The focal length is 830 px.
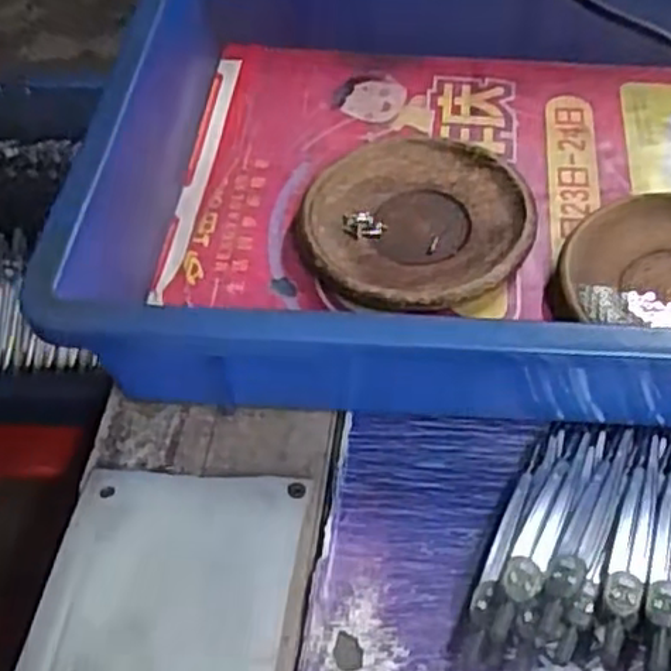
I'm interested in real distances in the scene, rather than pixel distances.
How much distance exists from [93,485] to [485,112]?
11.72 inches

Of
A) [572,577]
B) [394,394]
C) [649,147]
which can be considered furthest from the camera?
[649,147]

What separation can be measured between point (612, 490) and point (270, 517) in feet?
0.47

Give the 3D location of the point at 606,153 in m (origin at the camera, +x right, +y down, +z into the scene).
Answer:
(0.151, -0.101, 0.457)

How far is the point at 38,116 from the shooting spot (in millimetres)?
683

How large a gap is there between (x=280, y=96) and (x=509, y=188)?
0.485 ft

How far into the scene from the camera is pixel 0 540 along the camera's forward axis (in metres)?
1.03

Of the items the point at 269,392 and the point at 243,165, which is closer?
the point at 269,392

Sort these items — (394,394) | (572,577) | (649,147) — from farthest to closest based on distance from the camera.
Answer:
(649,147)
(394,394)
(572,577)

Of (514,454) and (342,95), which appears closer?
(514,454)

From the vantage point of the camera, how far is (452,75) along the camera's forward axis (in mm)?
503

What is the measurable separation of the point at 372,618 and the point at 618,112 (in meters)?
0.33

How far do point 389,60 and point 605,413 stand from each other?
26.1cm

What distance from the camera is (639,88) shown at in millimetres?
490

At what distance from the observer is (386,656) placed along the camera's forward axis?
308 mm

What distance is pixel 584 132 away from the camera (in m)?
0.47

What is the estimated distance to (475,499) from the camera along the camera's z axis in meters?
0.35

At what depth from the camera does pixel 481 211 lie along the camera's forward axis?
0.43 meters

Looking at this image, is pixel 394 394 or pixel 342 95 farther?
pixel 342 95

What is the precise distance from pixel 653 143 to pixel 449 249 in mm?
148

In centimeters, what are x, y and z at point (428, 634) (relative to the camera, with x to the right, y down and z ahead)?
(3.6, 11.7, 31.1)

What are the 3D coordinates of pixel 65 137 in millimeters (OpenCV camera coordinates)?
(-204, -150, 686)

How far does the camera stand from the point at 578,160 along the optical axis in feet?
1.50
